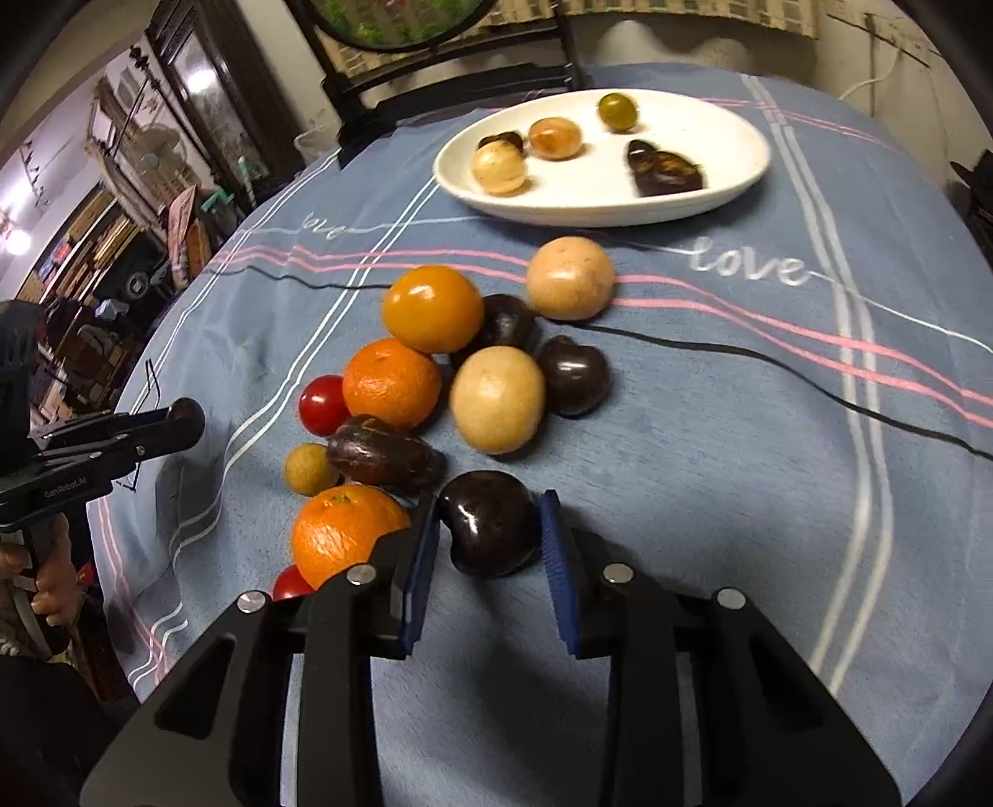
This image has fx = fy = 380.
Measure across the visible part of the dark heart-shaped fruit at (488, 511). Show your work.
Real size ≈ 3.7 cm
Edge pixels: (476, 470), (508, 575)
Size in the image = √((508 − 476)² + (575 − 470)²) = 110 px
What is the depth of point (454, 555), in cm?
11.7
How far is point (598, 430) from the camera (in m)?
0.144
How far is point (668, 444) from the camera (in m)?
0.131
